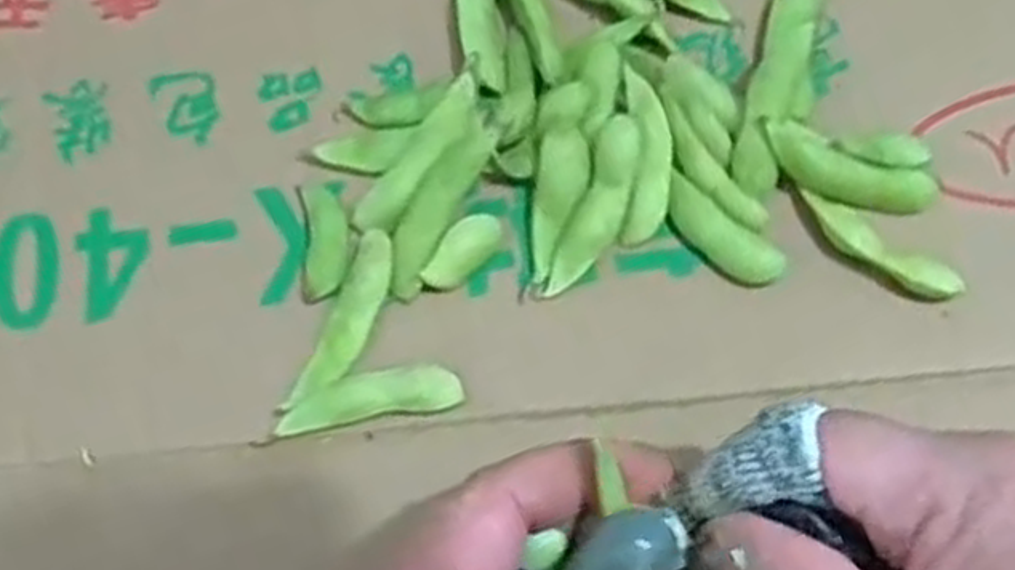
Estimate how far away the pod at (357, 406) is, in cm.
30.4
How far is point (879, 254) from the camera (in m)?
0.31
